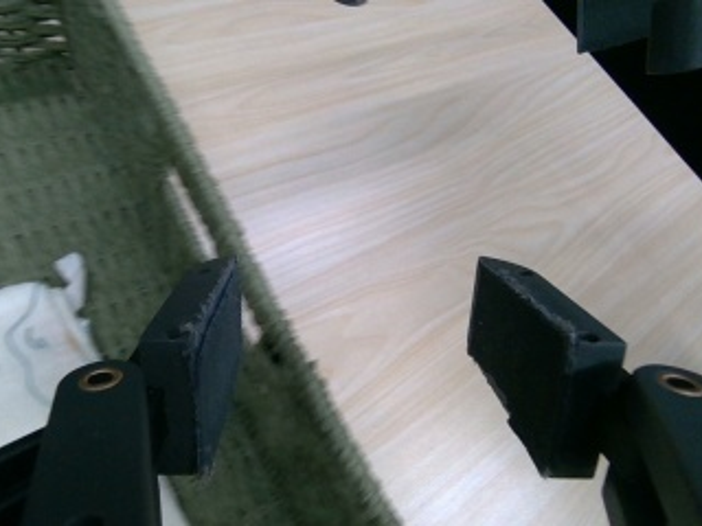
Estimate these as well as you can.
- Is the point at (191, 290) in excess of 130 millimetres from the lens? (yes/no)
- No
- Which is closer: the point at (156, 99), the point at (84, 397)?
- The point at (84, 397)
- What is the Euclidean distance between the point at (235, 121) and the point at (268, 112)? No need to be exact.
- 26 millimetres
- The point at (235, 121) is less than 230 millimetres from camera, true? (yes/no)
- No
- please estimate depth for the point at (268, 112)
No need to be exact.
- 332 millimetres
- Can you tell how far the point at (549, 191) is from the camera? No need to be exact.
- 406 millimetres
- What distance separates the point at (455, 299) from the camera? No need to be exact.
- 322 millimetres
